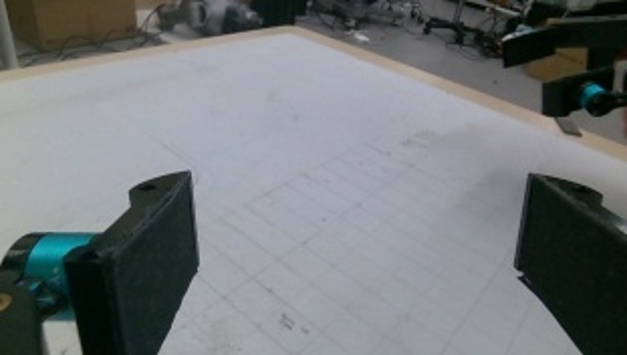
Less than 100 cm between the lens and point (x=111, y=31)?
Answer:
No.
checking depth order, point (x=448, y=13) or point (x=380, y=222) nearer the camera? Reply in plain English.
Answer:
Point (x=380, y=222) is in front.
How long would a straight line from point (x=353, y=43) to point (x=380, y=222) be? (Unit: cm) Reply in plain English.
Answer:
I get 294.0 cm.
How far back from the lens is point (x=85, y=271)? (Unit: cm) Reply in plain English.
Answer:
Roughly 6.4 cm.
